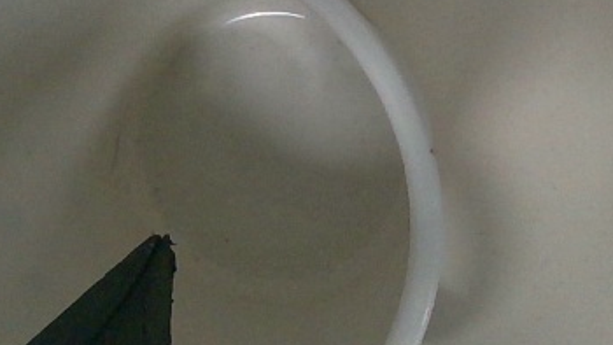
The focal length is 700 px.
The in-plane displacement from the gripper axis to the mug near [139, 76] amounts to 72 millimeters to the left and 24 millimeters down.
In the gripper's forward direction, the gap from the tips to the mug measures 90 millimeters.
